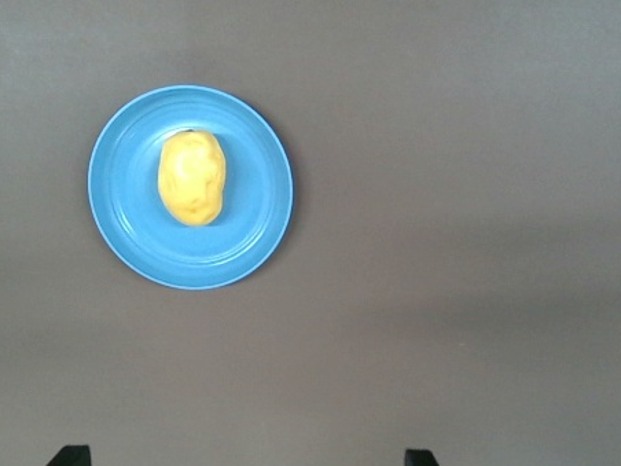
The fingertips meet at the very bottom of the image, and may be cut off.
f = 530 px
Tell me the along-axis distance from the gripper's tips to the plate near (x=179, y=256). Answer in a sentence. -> Along where the gripper points, the separation between its tips and the plate near (x=179, y=256) is 392mm.
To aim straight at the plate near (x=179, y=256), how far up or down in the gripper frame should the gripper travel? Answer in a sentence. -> For the arm to point straight at the plate near (x=179, y=256), its up/down shift in the gripper's own frame is 25mm up.
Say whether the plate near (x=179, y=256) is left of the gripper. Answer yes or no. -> yes
